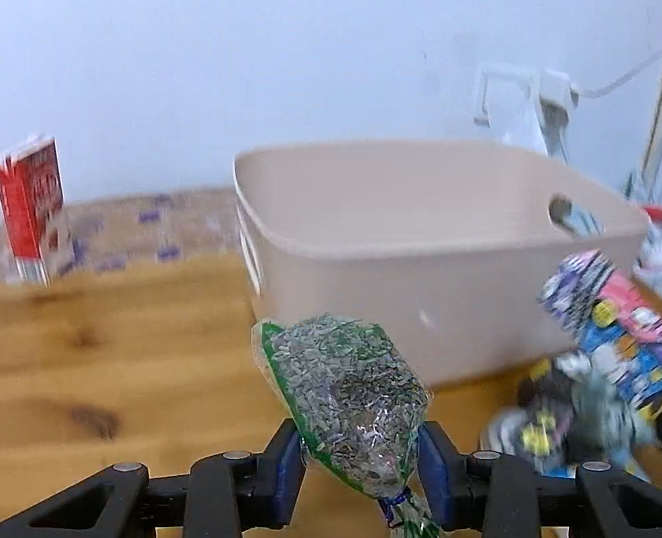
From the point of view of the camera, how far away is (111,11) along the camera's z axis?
0.515 m

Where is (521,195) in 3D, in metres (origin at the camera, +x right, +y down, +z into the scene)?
(0.189, -0.076, 0.475)

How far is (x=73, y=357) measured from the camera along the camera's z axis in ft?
1.126

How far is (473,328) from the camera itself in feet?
0.981

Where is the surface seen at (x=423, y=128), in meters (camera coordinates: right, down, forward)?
(0.129, -0.202, 0.689)

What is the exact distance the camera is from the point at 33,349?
1.144ft

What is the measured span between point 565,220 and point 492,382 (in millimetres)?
190

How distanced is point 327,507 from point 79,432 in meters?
0.165

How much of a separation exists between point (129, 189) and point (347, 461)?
600 mm

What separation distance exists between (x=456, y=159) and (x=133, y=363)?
1.101 feet

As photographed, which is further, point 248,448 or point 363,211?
point 363,211

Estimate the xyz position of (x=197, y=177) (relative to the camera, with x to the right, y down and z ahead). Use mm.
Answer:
(-178, -124, 651)

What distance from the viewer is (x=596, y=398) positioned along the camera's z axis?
0.831ft

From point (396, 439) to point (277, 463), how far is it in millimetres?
37

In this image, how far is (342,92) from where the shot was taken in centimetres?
63.9

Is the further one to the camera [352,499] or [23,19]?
[23,19]

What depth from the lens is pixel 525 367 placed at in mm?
350

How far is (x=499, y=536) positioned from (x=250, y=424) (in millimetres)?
250

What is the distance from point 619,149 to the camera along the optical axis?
77.9 centimetres

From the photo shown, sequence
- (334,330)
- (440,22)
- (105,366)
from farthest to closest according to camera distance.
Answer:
(440,22) > (105,366) > (334,330)

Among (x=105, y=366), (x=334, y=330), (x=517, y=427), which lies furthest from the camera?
(x=105, y=366)

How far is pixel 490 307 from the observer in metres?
0.292
